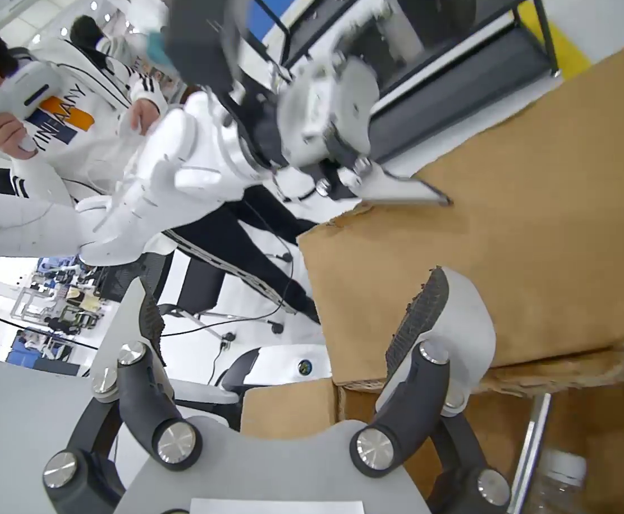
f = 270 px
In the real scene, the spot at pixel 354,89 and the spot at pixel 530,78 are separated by 127 cm, point to point.
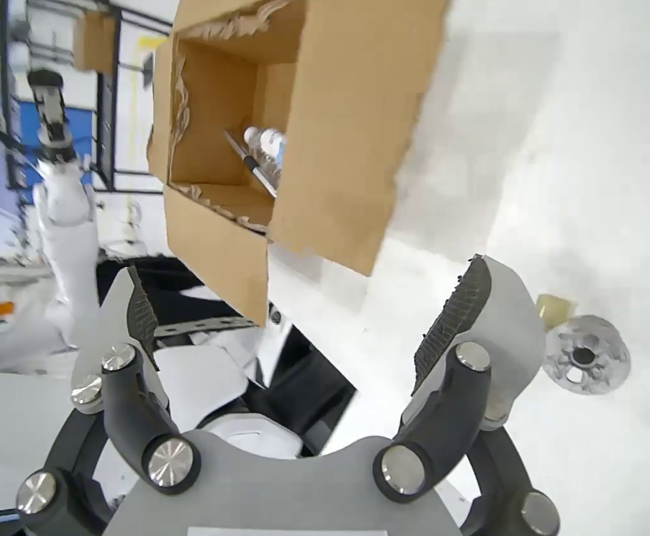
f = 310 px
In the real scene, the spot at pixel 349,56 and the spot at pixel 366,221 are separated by 13 cm, point to point.
